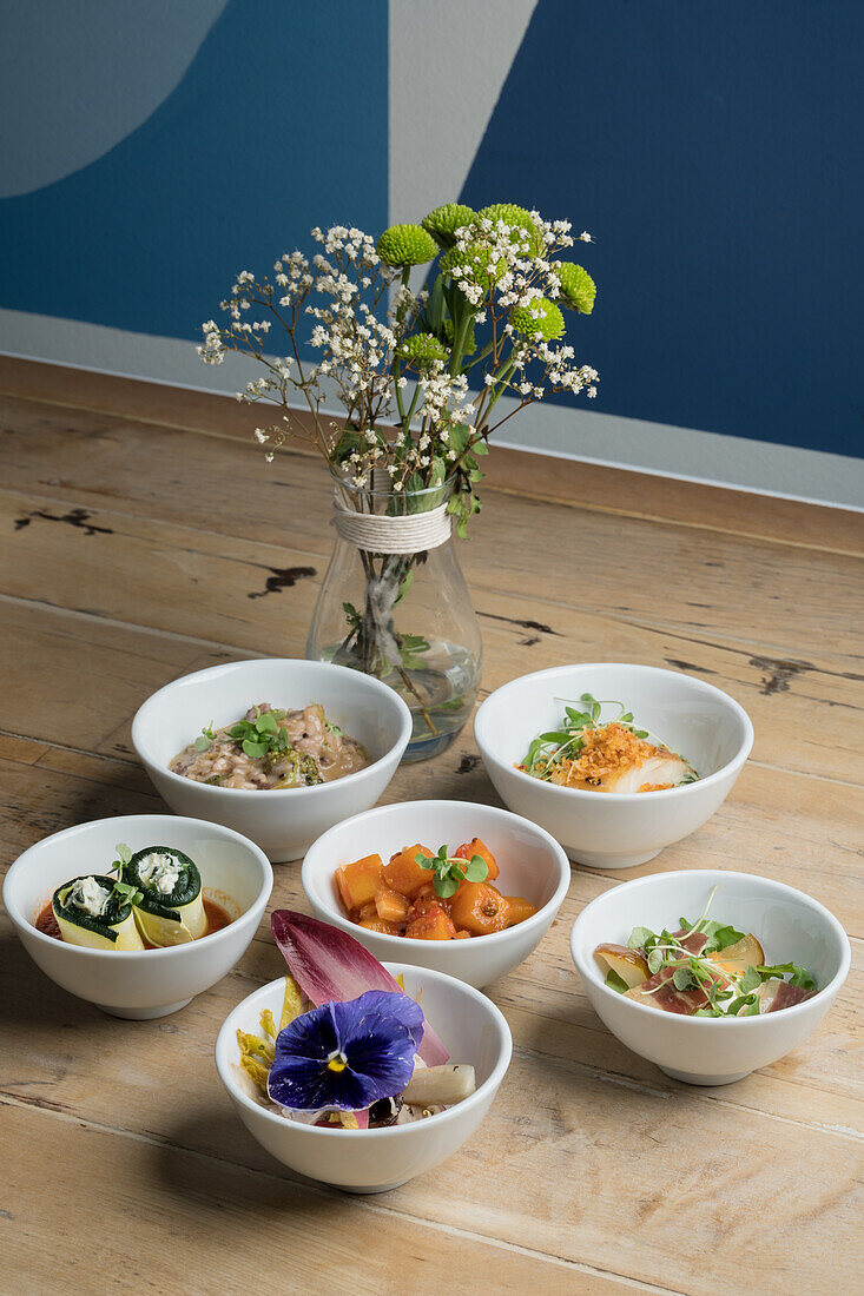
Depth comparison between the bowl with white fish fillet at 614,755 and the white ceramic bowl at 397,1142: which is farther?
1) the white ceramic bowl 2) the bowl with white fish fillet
2)
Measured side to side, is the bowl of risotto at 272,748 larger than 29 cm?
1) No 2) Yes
1)
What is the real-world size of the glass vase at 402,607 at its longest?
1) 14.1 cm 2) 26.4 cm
1)
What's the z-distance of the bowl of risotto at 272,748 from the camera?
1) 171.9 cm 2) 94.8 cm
2)
